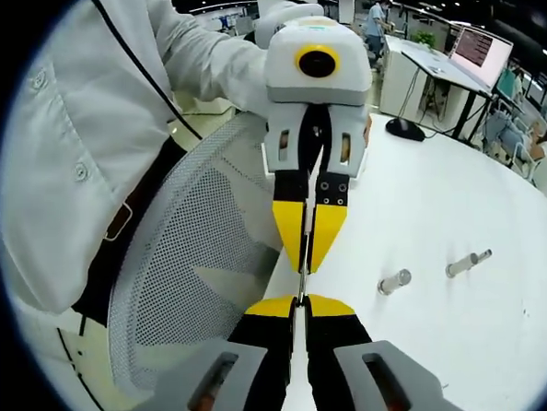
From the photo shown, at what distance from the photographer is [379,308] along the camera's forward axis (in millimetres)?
209

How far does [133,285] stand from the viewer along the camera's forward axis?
0.501 feet

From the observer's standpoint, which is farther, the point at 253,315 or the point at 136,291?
the point at 136,291

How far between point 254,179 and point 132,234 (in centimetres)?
19.2

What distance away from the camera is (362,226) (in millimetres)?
282

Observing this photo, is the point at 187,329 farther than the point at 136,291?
Yes

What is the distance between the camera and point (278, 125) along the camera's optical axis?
14.0 cm

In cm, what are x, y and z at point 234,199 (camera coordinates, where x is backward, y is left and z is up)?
(-27.3, 5.5, 0.9)

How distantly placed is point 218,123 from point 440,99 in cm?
262.1

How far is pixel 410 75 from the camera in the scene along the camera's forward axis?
115.9cm

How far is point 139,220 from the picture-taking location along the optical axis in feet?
0.551

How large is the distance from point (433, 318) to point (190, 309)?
340 millimetres

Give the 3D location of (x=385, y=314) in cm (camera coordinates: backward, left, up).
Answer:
(-20.2, -14.8, -14.9)

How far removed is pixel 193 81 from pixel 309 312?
0.301 metres

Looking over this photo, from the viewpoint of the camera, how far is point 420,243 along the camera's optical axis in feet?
0.801

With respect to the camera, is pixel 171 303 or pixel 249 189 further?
pixel 249 189

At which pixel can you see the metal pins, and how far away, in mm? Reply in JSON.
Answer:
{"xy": [396, 281], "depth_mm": 180}

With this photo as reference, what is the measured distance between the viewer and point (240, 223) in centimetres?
28.7
